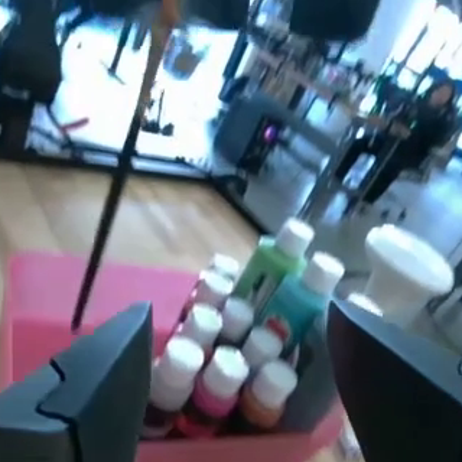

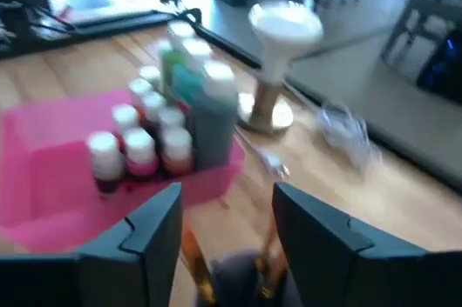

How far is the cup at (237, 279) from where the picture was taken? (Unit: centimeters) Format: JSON {"value_cm": 28.8}
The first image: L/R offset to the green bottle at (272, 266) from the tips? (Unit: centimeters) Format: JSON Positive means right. {"right_cm": 4.5}
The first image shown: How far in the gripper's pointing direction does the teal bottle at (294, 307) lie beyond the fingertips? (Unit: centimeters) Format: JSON {"value_cm": 23.2}
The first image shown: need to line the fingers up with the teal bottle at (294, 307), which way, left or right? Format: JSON {"value": "right"}
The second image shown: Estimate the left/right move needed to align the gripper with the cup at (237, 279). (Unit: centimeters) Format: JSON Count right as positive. {"right_cm": 2.0}
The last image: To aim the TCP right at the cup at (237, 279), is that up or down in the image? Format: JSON {"value": "down"}
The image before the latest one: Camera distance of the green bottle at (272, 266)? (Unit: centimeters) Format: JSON {"value_cm": 40.2}
